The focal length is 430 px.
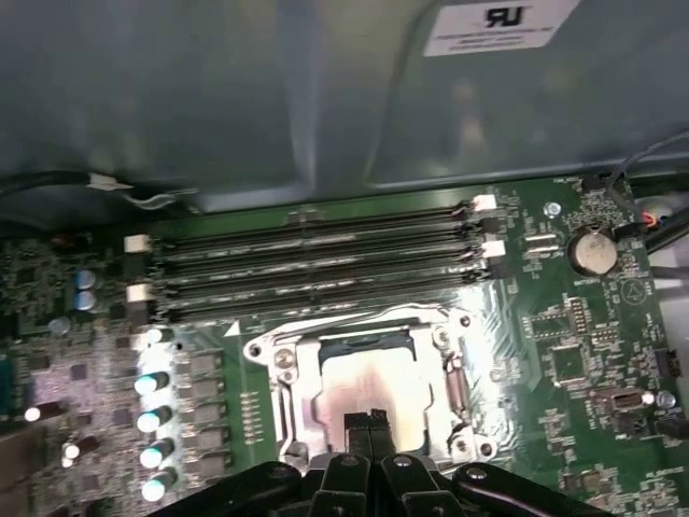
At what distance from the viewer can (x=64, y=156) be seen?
0.130m

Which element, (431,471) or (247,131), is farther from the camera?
(247,131)

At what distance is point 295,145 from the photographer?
0.142 m

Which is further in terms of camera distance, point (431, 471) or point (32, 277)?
point (32, 277)

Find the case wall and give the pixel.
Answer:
(216, 97)

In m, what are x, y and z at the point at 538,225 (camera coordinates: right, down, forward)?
(0.094, -0.018, 0.203)

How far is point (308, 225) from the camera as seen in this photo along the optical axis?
19.4cm

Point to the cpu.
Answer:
(371, 381)

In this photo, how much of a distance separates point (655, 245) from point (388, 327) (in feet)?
0.485

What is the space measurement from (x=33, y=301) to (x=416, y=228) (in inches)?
6.74

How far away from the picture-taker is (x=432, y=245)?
7.70 inches

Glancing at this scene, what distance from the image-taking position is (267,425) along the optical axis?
0.596 feet

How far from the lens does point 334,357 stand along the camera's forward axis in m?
0.182

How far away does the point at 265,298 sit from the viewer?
7.41 inches

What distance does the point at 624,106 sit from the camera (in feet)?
0.469

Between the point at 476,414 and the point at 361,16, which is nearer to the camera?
the point at 361,16

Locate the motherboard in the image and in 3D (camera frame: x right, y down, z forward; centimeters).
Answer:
[581,345], at (11.1, 3.8, 19.6)

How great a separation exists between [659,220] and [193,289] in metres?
0.236

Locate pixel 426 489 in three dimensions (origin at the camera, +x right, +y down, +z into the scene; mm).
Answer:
(19, 51, 96)

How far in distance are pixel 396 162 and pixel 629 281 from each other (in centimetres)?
13.0
